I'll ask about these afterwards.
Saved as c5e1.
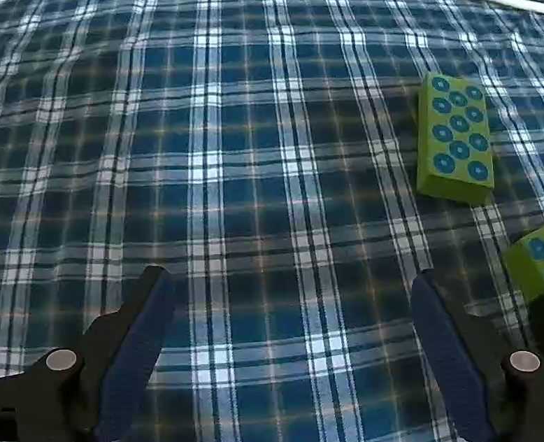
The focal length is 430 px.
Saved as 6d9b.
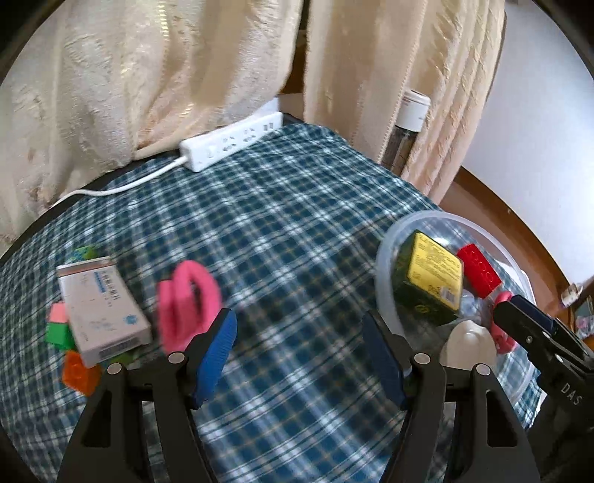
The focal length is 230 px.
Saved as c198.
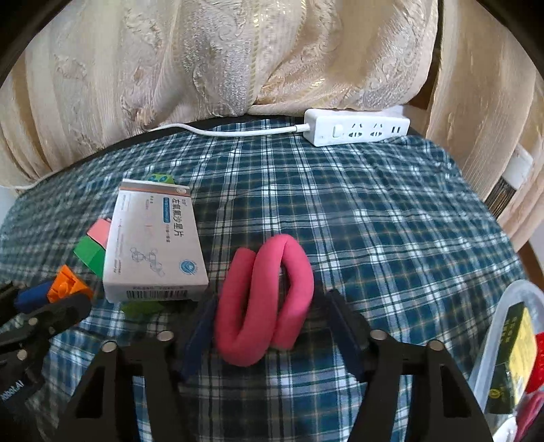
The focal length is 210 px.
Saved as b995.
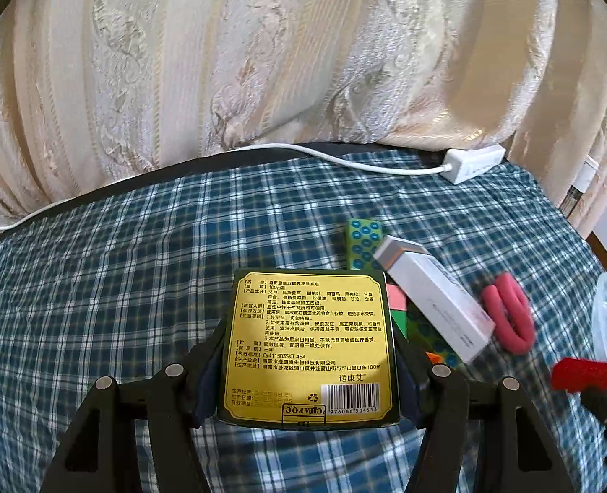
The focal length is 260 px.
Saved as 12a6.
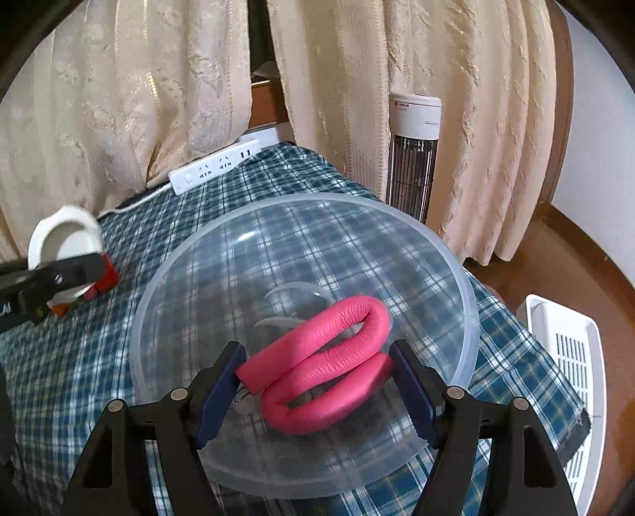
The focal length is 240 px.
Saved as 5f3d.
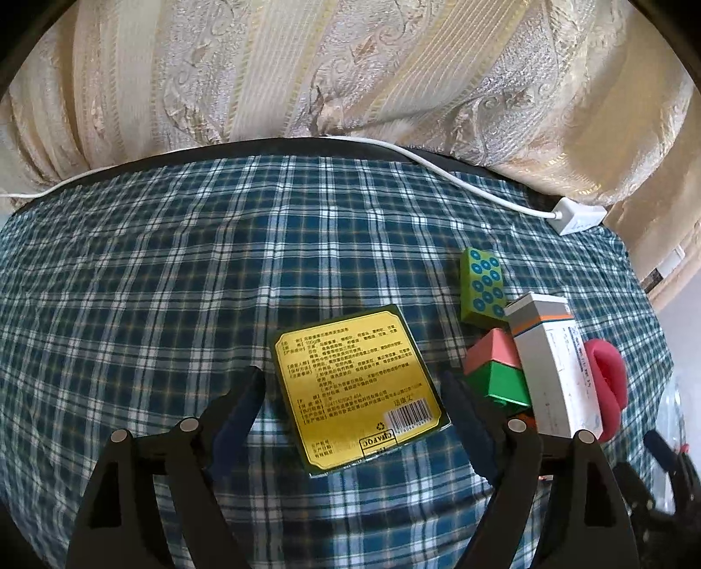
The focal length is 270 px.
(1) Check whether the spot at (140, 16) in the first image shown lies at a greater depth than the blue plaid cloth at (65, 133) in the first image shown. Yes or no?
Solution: yes
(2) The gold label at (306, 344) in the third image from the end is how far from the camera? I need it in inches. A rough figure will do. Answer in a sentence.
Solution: The gold label at (306, 344) in the third image from the end is at a depth of 3 inches.
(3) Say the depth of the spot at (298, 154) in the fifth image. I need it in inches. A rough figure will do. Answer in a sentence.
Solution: The spot at (298, 154) in the fifth image lies at roughly 16 inches from the camera.
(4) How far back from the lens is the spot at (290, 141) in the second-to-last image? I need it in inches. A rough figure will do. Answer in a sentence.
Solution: The spot at (290, 141) in the second-to-last image has a depth from the camera of 20 inches.
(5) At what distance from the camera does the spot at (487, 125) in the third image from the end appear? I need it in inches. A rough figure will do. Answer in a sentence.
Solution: The spot at (487, 125) in the third image from the end lies at roughly 10 inches from the camera.
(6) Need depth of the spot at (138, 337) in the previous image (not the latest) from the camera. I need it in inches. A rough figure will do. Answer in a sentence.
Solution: The camera depth at the spot at (138, 337) in the previous image (not the latest) is 5 inches.
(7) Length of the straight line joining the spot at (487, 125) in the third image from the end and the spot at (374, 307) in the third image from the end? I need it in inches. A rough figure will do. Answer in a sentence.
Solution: In the real scene, the spot at (487, 125) in the third image from the end and the spot at (374, 307) in the third image from the end are separated by 14 inches, point to point.
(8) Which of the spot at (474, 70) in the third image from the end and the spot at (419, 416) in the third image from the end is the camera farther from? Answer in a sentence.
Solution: Between the spot at (474, 70) in the third image from the end and the spot at (419, 416) in the third image from the end, the object deeper in the scene is the spot at (474, 70) in the third image from the end.
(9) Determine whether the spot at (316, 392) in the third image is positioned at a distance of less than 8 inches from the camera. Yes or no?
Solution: yes
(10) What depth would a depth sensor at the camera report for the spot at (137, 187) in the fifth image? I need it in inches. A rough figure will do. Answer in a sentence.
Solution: The z-distance from the camera to the spot at (137, 187) in the fifth image is 15 inches.
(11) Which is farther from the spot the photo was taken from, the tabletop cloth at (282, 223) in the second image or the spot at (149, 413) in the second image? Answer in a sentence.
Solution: Comparing how far the tabletop cloth at (282, 223) in the second image and the spot at (149, 413) in the second image are from the camera, the farther is the tabletop cloth at (282, 223) in the second image.
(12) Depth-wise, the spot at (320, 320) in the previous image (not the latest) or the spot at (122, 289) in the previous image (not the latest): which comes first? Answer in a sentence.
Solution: Of the spot at (320, 320) in the previous image (not the latest) and the spot at (122, 289) in the previous image (not the latest), the lower depth value goes to the spot at (320, 320) in the previous image (not the latest).
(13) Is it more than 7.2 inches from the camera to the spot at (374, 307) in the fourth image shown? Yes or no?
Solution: no
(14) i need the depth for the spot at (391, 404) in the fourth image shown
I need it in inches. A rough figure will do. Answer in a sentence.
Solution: Measured from the camera, the spot at (391, 404) in the fourth image shown is 3 inches away.
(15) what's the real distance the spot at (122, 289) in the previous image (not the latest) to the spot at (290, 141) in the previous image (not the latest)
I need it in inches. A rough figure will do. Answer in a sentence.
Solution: The straight-line distance between the spot at (122, 289) in the previous image (not the latest) and the spot at (290, 141) in the previous image (not the latest) is 19 inches.
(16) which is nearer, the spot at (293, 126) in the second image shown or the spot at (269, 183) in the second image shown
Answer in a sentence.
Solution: Of the spot at (293, 126) in the second image shown and the spot at (269, 183) in the second image shown, the camera is closer to the spot at (269, 183) in the second image shown.
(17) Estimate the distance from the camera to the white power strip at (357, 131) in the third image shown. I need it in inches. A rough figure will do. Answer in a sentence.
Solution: The white power strip at (357, 131) in the third image shown is at a depth of 10 inches.
